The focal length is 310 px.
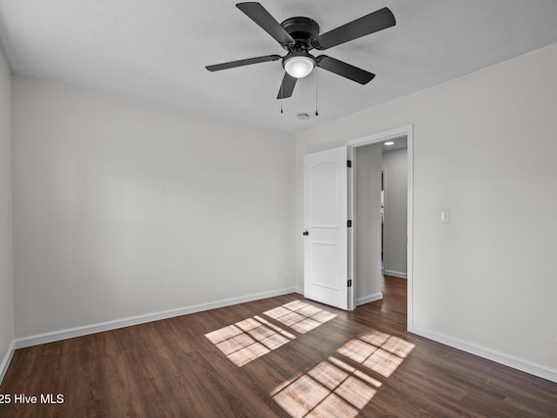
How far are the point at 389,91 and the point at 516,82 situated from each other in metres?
1.08

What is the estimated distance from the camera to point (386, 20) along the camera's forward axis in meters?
1.58

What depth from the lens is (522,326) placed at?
7.90ft

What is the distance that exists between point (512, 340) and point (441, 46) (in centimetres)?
242

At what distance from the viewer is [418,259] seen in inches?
124

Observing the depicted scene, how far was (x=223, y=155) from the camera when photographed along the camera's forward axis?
418cm

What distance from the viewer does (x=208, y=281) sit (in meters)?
4.04

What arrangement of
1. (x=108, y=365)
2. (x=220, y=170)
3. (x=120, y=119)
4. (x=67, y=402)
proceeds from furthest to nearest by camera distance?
(x=220, y=170) > (x=120, y=119) > (x=108, y=365) > (x=67, y=402)

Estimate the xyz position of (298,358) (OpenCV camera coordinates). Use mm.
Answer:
(172, 1299, 2654)

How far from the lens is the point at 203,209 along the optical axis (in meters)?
4.00

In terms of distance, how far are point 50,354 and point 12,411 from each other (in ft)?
2.74

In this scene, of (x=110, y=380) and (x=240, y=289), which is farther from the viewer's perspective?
(x=240, y=289)

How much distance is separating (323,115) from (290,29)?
1.98 metres

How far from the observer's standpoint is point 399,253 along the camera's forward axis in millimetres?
5959

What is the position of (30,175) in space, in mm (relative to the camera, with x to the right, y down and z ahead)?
(-2334, -314, 2969)

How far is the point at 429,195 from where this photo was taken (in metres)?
3.08

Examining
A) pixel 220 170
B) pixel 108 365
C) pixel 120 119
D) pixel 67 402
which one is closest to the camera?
pixel 67 402

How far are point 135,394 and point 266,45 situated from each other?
8.88 ft

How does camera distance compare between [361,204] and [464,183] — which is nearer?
[464,183]

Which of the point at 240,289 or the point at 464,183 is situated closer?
the point at 464,183

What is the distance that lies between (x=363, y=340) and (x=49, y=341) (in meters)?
3.05

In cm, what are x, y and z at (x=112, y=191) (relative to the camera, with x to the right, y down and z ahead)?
(-179, -19, 337)

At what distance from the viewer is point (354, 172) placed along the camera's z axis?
4021mm
